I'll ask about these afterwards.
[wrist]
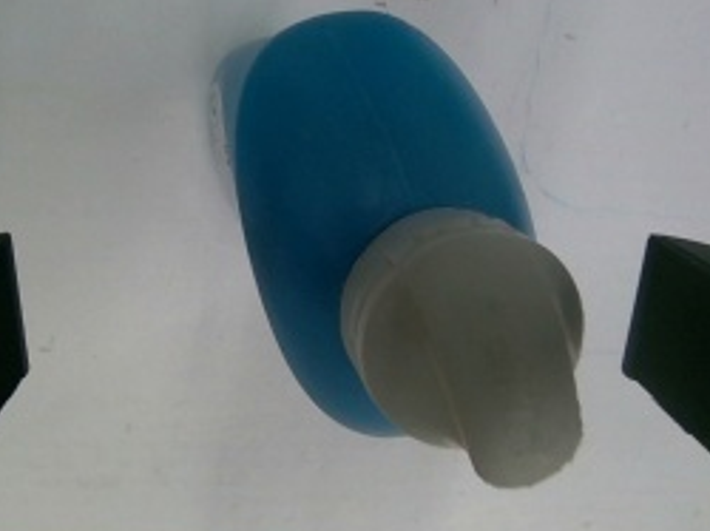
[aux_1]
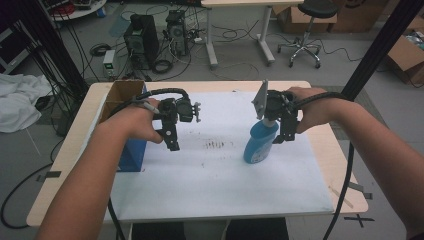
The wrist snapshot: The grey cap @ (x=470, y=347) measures 3 cm across.
